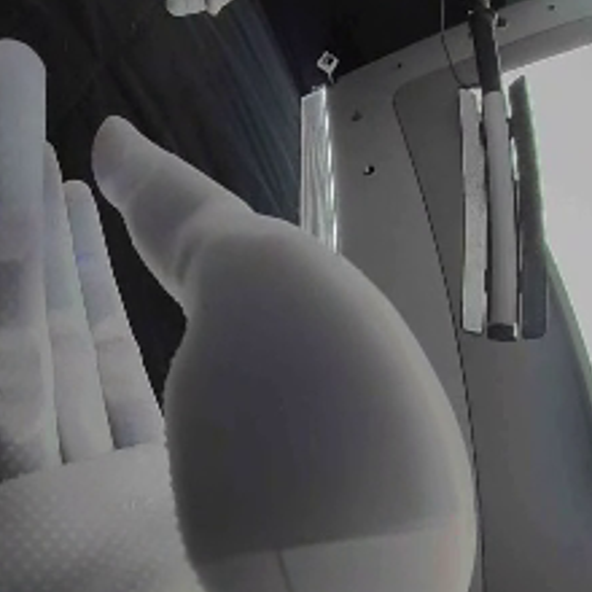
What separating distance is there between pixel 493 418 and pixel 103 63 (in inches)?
65.84

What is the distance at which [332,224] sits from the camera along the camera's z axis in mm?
2184

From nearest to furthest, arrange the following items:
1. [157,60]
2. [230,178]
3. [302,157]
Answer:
[157,60], [230,178], [302,157]

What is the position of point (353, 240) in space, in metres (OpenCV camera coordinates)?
(0.330, -0.244, 2.053)

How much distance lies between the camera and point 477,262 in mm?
578

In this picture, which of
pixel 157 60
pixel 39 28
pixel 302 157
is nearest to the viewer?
pixel 39 28

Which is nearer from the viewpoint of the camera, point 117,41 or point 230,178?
point 117,41

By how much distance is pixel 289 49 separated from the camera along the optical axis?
2.905m

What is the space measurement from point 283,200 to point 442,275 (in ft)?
3.120

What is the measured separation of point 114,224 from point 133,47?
1.742 feet

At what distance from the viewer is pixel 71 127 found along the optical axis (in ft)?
2.217

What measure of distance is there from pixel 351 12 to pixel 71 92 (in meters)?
2.674

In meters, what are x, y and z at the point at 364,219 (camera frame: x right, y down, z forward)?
(0.404, -0.347, 2.099)

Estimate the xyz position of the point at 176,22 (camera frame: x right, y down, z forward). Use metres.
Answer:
(-0.431, -0.890, 1.235)

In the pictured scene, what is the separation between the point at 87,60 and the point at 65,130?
214mm

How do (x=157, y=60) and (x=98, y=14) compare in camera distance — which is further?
(x=157, y=60)

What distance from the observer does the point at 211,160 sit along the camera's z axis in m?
1.341

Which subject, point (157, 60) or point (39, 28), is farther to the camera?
point (157, 60)

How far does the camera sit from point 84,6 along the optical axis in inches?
29.39

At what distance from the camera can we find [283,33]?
281.8cm

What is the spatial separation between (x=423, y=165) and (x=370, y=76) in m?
1.073

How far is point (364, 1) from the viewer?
2.602m

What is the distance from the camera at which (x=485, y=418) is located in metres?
1.362
